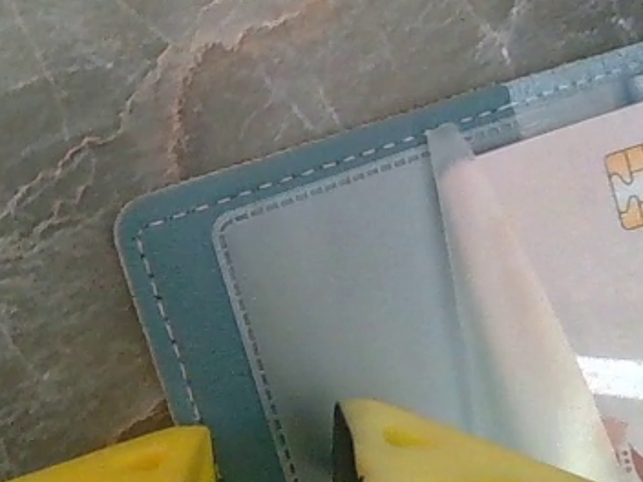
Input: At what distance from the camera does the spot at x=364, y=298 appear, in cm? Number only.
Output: 10.0
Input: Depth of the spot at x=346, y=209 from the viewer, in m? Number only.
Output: 0.099
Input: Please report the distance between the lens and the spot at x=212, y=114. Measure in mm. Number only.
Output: 94
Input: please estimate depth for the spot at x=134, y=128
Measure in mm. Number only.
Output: 91
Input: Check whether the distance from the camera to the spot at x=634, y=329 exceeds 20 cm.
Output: No.
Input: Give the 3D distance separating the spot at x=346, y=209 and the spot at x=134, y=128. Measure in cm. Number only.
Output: 3.0
